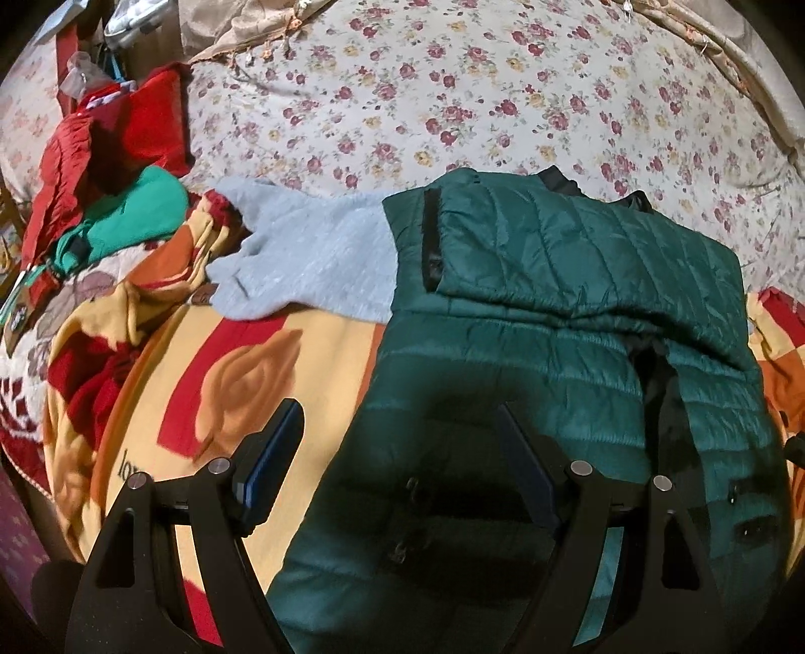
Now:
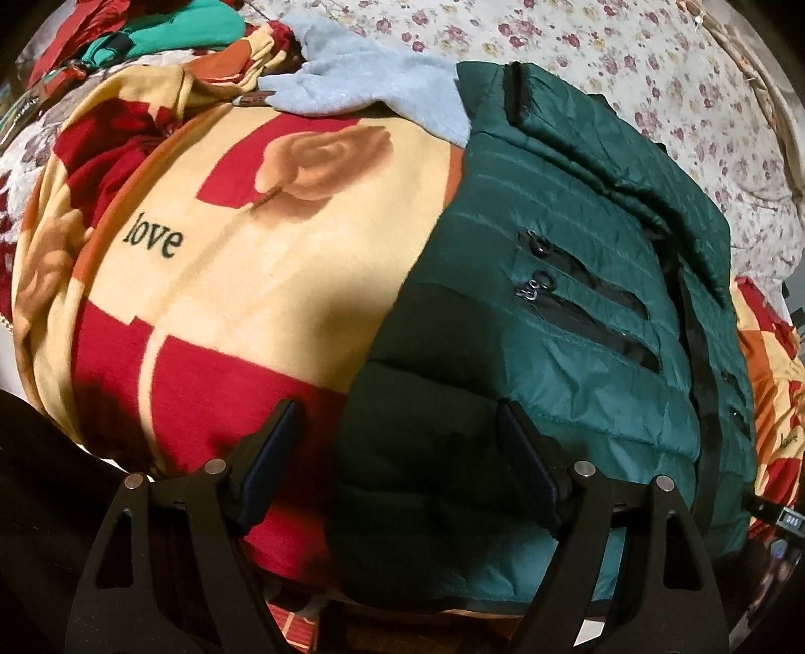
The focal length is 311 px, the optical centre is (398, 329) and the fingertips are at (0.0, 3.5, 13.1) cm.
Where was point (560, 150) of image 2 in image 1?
[492, 303]
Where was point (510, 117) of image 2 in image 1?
[426, 281]
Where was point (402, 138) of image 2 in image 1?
[310, 351]
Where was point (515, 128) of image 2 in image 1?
[433, 294]
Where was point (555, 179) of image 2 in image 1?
[480, 356]
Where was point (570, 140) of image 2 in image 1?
[498, 289]
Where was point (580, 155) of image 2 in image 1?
[515, 303]
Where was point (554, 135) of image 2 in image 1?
[475, 293]
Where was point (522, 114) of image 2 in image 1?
[436, 275]
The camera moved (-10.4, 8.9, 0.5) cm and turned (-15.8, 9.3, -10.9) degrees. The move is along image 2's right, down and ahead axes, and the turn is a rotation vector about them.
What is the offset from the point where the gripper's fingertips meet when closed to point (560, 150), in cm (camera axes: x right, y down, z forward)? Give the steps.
Same point in image 1: (492, 303)
Lens distortion: too large to triangulate
Depth by eye ~ 21.9 cm
Right of the camera ~ 14.7 cm
Down from the camera ~ -16.2 cm
From the fingertips = (right, down, depth) - fingertips = (14.7, -16.2, 21.9) - (0.0, 3.5, 13.1) = (14.7, -19.7, 8.8) cm
Is that point where the fingertips would close? no
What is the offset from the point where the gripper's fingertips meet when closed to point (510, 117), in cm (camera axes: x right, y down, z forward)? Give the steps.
Same point in image 1: (426, 281)
Lens distortion: too large to triangulate
Depth by eye ~ 22.0 cm
Right of the camera ~ 10.1 cm
Down from the camera ~ -19.2 cm
From the fingertips = (right, down, depth) - fingertips = (10.1, -19.2, 22.0) - (0.0, 3.5, 13.1) = (10.1, -22.7, 8.9) cm
Is that point where the fingertips would close? no
